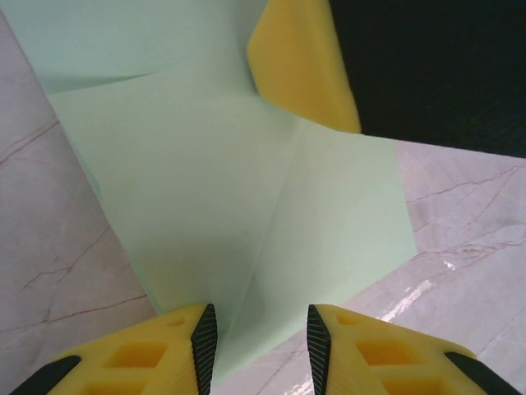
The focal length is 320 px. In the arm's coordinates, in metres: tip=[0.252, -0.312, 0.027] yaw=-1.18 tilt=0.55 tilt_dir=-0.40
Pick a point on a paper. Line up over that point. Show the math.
Paper: at (252, 210)
Where the gripper would land: (248, 308)
Error right in the picture ≈ 0.001 m
Error up in the picture ≈ 0.031 m
Picture right, in the arm's axes = (cos(yaw), sin(yaw)) = (cos(-1.18), sin(-1.18)) = (0.381, -0.925)
Picture up, in the arm's axes = (-sin(yaw), cos(yaw)) = (0.925, 0.381)
Move = error right · picture right + error up · picture up = 0.001 · (0.381, -0.925) + 0.031 · (0.925, 0.381) = (0.029, 0.011) m
Goal = tip + move = (0.252, -0.312) + (0.029, 0.011) = (0.281, -0.301) m
Length of the move = √(0.029² + 0.011²) = 0.031 m
Already lined up (within 0.02 m)? 0.031 ≥ 0.02, so no
